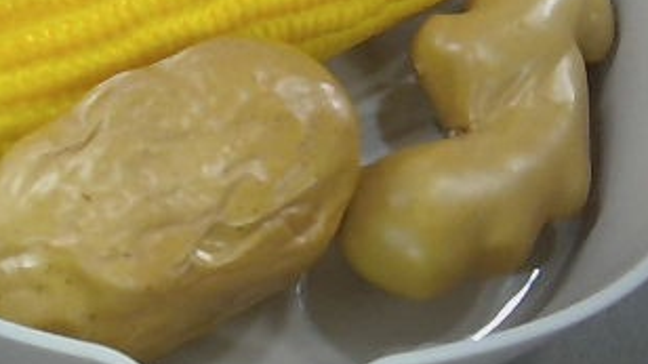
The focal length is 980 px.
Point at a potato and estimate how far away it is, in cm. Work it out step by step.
Location: (179, 196)
Opposite edges: (99, 87), (226, 317)
Apparent span = √((226 - 99)² + (317 - 87)²) = 263 px
Actual span ≈ 5.8 cm
Depth = focal length × actual span / apparent span = 980 × 5.8 / 263 = 21.6 cm
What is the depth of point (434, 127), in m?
0.265
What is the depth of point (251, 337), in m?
0.240
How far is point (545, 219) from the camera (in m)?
0.240
